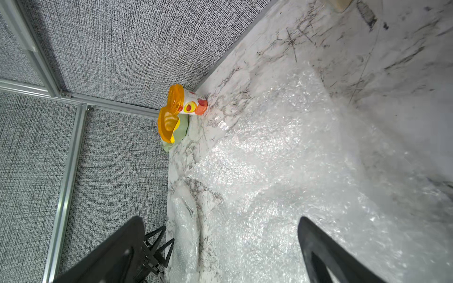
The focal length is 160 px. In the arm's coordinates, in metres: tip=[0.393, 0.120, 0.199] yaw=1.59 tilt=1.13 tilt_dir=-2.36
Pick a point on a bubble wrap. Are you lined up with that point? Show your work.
Bubble wrap: at (302, 158)
Spot straight below the gripper: (346, 205)
Offset right in the picture ~ -0.048 m
Offset up in the picture ~ 0.059 m
Picture right, in the arm's axes = (cos(yaw), sin(yaw)) = (cos(1.59), sin(1.59)) = (-0.019, 1.000)
Picture up, in the arm's axes = (-sin(yaw), cos(yaw)) = (-1.000, -0.019)
Move = offset right * picture right + offset up * picture up = -0.048 * (-0.019, 1.000) + 0.059 * (-1.000, -0.019) = (-0.058, -0.049) m
Goal = tip + move = (0.393, 0.120) + (-0.058, -0.049) = (0.335, 0.071) m
Distance to move = sqrt((-0.058)**2 + (-0.049)**2) = 0.076 m
Lined up (within 0.02 m)? 0.076 >= 0.02, so no
